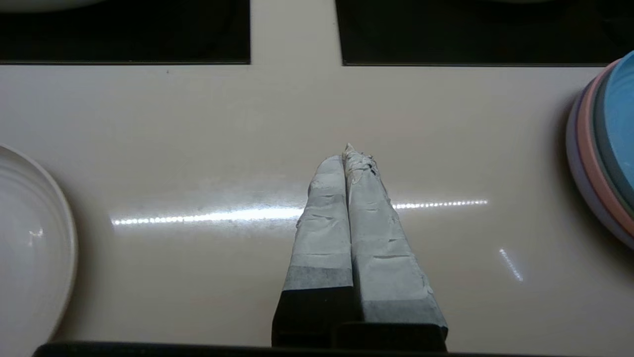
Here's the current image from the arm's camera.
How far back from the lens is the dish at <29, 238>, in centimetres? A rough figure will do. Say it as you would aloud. Twenty-three centimetres.
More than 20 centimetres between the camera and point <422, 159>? Yes.
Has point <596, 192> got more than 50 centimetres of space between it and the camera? No.
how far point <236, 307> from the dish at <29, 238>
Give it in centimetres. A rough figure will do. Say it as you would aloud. Sixteen centimetres.
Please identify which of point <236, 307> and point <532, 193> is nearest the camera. Point <236, 307>.
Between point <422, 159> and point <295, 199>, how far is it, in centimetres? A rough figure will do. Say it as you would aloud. Twelve centimetres.
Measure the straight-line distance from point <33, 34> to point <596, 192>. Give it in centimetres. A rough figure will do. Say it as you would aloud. Fifty centimetres.
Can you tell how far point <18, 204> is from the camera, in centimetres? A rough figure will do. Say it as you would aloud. Twenty-four centimetres.
